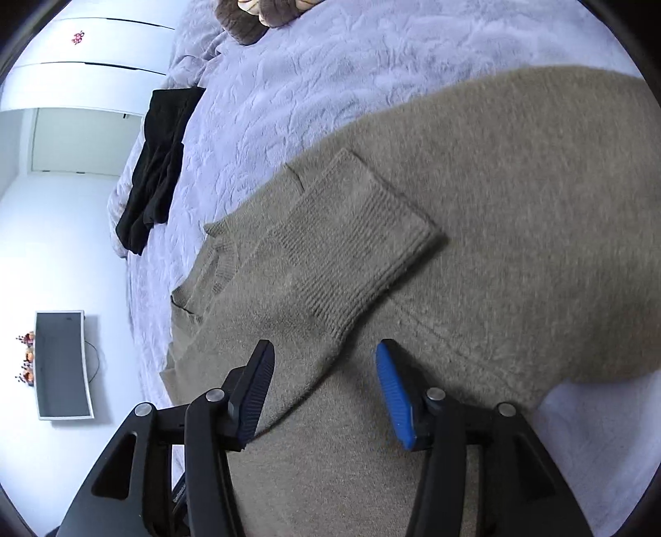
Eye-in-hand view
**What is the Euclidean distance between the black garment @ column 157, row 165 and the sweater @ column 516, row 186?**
65.8 cm

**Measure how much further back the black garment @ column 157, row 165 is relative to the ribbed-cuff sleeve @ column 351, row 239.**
33.8 cm

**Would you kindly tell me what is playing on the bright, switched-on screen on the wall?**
Nothing; the screen looks blank and grey.

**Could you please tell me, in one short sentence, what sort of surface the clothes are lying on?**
They are lying on what looks like a bed with a pale lavender quilted cover.

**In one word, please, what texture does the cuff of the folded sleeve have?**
Ribbed

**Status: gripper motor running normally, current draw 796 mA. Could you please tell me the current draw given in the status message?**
The current draw is 796 mA.

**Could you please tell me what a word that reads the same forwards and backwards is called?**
A palindrome

